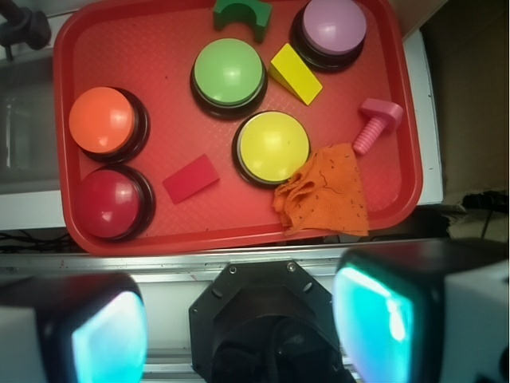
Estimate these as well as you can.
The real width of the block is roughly 1.3 in.
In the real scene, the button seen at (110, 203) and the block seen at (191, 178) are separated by 3.4 in, point to point.
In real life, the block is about 2.4 in long.
